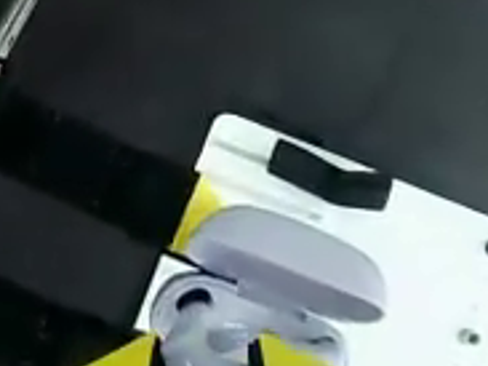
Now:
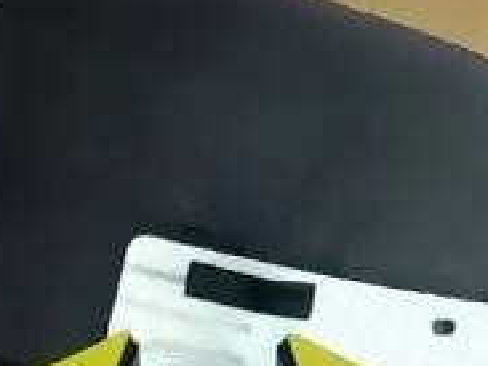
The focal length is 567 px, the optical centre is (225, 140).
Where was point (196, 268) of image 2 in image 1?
[282, 146]
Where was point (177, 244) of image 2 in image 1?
[259, 126]
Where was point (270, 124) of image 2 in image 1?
[355, 30]
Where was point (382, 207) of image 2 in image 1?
[449, 125]
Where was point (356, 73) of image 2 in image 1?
out of view
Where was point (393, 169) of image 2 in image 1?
[462, 93]
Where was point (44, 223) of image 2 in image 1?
[127, 92]
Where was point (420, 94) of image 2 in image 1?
out of view
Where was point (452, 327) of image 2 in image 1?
out of view
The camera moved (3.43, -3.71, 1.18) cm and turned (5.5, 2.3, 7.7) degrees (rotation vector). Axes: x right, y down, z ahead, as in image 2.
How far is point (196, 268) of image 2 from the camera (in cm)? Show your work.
In image 1: (282, 146)
Lens distortion: small
Corrected for the turn = (282, 146) rotated by (-5.5, -2.3, -7.7) degrees = (263, 194)
Shift in y = 194 - 268 = -74 px
Pixels from centre = 194 - 140 = 54 px
Depth = (focal length * move down - pixels from centre * move ahead) / shift = (567 * (-3.71) - 54 * 1.18) / (-74) = (-2103.57 - 63.72) / (-74) = -2167.29 / (-74) = 29.3 cm
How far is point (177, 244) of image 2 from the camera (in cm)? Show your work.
In image 1: (259, 126)
Lens distortion: small
Corrected for the turn = (259, 126) rotated by (-5.5, -2.3, -7.7) degrees = (238, 177)
Shift in y = 177 - 244 = -67 px
Pixels from centre = 177 - 140 = 37 px
Depth = (focal length * move down - pixels from centre * move ahead) / shift = (567 * (-3.71) - 37 * 1.18) / (-67) = (-2103.57 - 43.66) / (-67) = -2147.23 / (-67) = 32.0 cm
